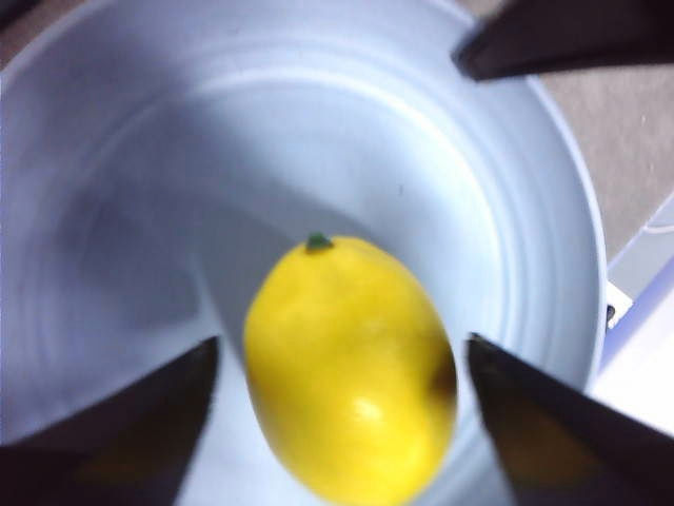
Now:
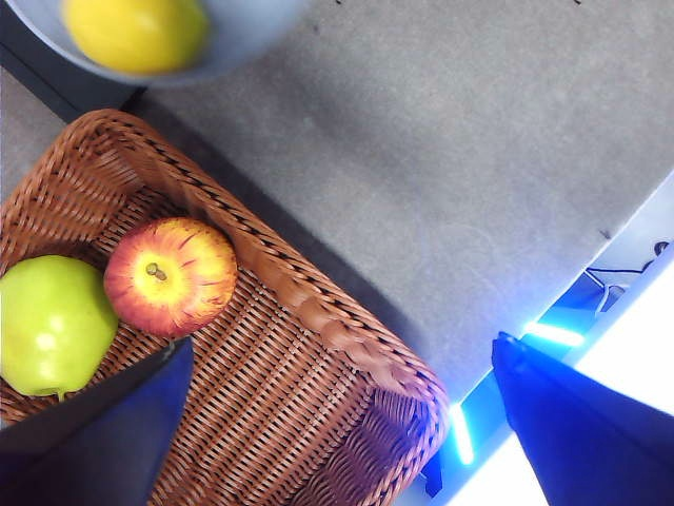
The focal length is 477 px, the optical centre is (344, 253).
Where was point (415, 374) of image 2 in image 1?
out of view
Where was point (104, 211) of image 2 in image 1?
out of view
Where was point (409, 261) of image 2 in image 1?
hidden
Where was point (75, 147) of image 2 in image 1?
out of view
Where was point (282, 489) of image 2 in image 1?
on the gripper
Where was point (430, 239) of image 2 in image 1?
hidden
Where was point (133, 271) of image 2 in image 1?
out of view
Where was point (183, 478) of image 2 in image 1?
on the gripper
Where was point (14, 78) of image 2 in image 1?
out of view
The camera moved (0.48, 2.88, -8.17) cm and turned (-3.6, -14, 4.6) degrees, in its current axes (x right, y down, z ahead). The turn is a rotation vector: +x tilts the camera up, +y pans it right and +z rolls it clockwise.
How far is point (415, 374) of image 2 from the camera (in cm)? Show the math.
Match in image 1: out of view, so can't triangulate
Depth by eye ~ 28.9 cm
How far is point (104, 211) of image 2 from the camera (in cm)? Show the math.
Match in image 1: out of view, so can't triangulate
Depth by eye ~ 34.3 cm
